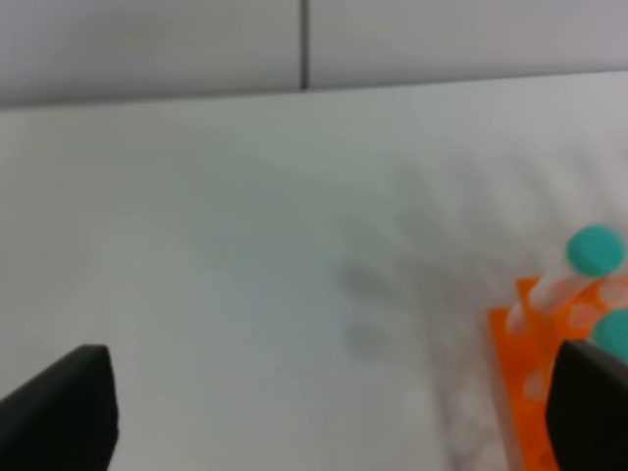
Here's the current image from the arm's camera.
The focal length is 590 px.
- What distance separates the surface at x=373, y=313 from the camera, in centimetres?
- approximately 34.0 cm
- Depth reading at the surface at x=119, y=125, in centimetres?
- approximately 41.1 cm
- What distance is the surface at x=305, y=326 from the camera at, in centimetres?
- approximately 33.9 cm
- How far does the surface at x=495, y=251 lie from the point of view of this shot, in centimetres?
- approximately 37.3 cm
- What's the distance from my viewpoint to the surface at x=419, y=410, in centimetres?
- approximately 30.9 cm
